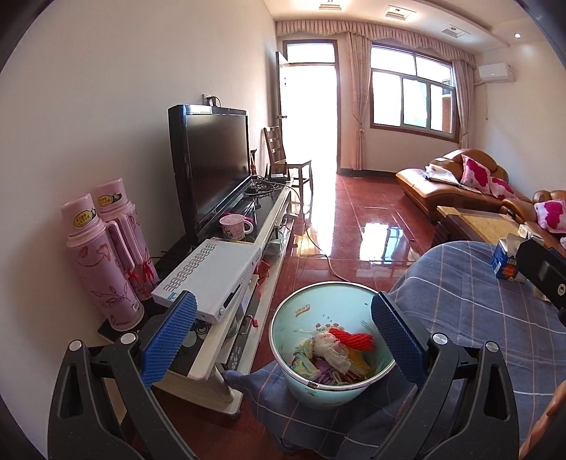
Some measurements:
The picture puts the spot at (219, 374) at a depth of 491 mm.
Out of the spot at (336, 60) and the spot at (116, 240), closest to the camera is the spot at (116, 240).
From the spot at (419, 89) to the spot at (319, 144) it is 2147 mm.
The distance between the lens and the spot at (319, 144) is 3412 mm.
The camera is separated from the spot at (419, 89) by 2617 mm.
